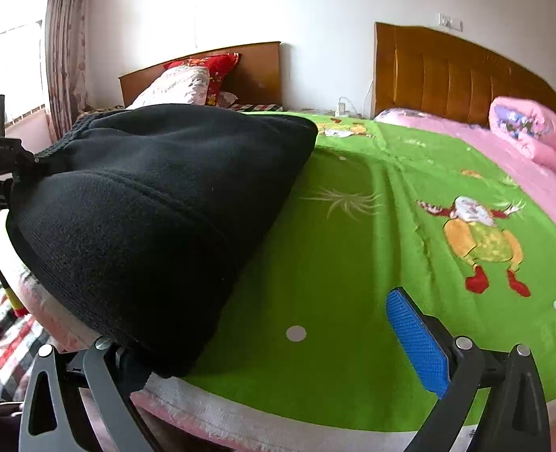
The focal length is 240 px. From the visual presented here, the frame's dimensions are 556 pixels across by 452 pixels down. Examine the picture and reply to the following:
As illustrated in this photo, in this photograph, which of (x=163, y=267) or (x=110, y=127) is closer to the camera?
(x=163, y=267)

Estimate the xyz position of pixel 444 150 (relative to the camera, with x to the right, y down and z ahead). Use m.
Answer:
(0.292, -0.134, 0.342)

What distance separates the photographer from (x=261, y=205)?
0.150m

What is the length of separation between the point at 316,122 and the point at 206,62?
4.358ft

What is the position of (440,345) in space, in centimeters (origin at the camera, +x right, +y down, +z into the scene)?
(5.3, 4.0, 6.1)

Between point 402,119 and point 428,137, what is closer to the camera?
point 428,137

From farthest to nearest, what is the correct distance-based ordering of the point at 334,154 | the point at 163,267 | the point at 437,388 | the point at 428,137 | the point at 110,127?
the point at 428,137 > the point at 334,154 > the point at 110,127 > the point at 163,267 > the point at 437,388

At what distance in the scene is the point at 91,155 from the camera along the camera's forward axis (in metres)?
0.160

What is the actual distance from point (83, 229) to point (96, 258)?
0.61 inches

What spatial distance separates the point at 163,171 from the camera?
119 mm

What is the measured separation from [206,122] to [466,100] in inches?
65.15

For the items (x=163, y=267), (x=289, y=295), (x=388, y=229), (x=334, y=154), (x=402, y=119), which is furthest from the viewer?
(x=402, y=119)

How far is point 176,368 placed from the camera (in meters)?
0.079

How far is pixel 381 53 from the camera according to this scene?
1.105 metres

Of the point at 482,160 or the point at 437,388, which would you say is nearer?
the point at 437,388

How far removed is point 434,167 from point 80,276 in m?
0.357

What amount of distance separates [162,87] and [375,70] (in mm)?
1331

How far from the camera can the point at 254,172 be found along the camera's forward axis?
15.9 cm

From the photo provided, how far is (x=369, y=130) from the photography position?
1.323ft

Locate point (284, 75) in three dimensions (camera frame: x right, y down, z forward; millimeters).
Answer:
(41, -1020, 1438)

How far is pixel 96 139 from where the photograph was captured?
0.585 ft

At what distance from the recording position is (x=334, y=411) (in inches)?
2.98

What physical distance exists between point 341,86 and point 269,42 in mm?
567
